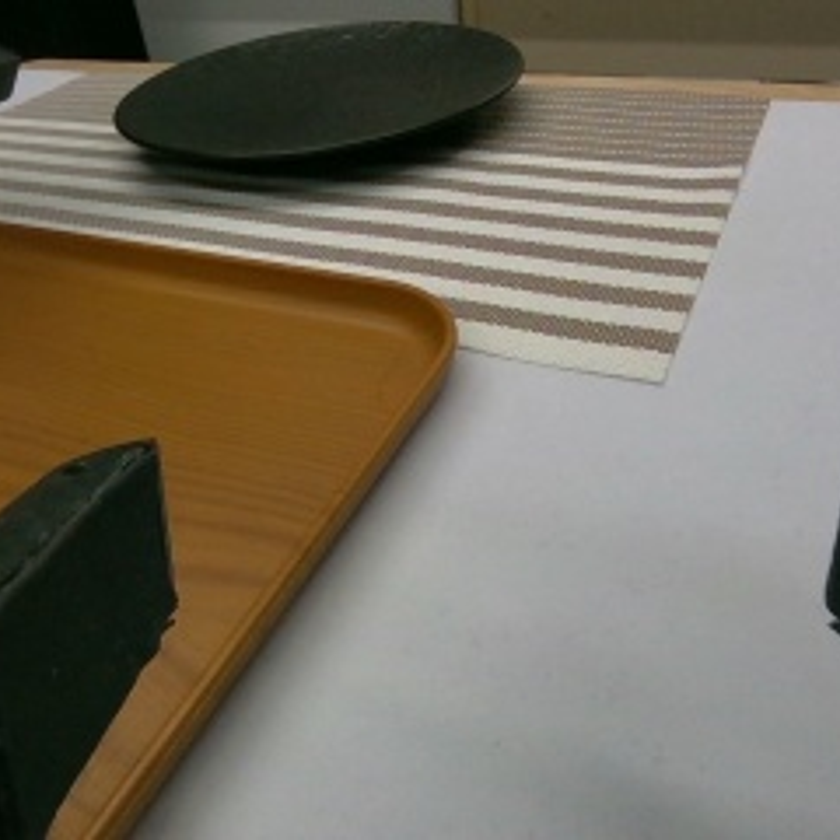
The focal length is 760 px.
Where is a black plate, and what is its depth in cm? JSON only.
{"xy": [334, 89], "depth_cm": 41.8}
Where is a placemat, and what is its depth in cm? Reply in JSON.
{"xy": [547, 215], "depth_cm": 29.6}
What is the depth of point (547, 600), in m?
0.159
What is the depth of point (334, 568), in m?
0.171
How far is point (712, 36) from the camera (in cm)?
129.5
